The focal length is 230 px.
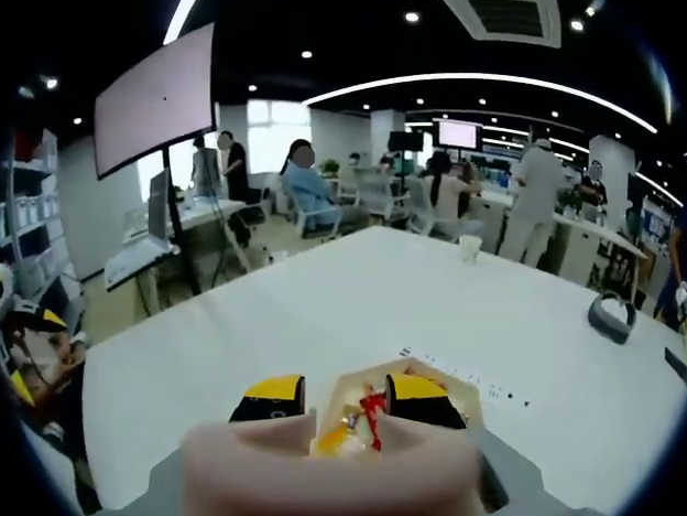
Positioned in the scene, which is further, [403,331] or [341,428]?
[403,331]

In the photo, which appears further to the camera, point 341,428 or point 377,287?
point 377,287

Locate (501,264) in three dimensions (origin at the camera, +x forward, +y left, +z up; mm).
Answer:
(657, -532, -15)

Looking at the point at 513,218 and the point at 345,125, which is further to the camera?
the point at 345,125

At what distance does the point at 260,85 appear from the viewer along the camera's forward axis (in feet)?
10.462

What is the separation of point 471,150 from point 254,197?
97.33 inches

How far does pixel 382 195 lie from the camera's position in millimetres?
2356

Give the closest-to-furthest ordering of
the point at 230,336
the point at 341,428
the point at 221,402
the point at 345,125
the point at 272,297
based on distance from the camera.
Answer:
the point at 341,428 < the point at 221,402 < the point at 230,336 < the point at 272,297 < the point at 345,125

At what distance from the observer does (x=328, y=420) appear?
226 millimetres

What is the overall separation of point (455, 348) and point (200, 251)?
2626 millimetres

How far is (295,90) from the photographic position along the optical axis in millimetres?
4139

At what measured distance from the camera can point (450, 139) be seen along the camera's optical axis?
87.55 inches

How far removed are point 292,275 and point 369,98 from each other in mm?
5894

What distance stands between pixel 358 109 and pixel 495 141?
145.29 inches

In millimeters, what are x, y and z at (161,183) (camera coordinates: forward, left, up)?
(555, 587, 247)

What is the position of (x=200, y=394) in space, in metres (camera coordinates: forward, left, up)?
(0.267, 0.223, -0.208)

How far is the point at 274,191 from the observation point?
4.500m

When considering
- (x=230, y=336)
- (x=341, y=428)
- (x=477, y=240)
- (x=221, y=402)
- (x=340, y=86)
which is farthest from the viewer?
(x=340, y=86)

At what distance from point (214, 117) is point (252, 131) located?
459.6 centimetres

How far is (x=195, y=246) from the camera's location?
7.272 feet

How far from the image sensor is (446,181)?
1.922 m

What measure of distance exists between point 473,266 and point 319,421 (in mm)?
623

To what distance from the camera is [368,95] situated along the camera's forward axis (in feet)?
15.142
